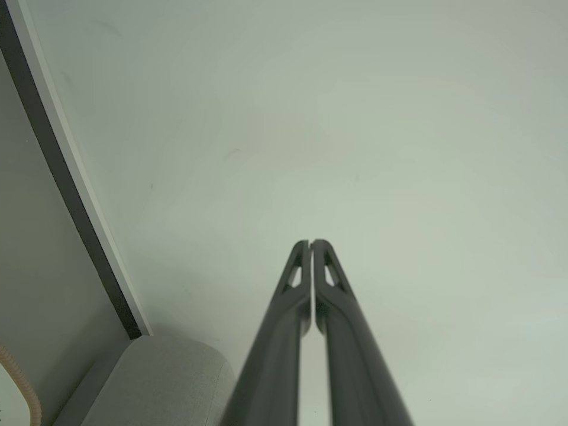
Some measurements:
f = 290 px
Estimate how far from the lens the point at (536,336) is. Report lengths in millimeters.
745
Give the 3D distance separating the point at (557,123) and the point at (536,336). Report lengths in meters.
0.625
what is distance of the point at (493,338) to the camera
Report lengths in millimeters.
760
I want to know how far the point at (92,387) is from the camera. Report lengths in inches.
24.1
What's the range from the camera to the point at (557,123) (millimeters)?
490
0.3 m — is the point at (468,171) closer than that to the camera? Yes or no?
no
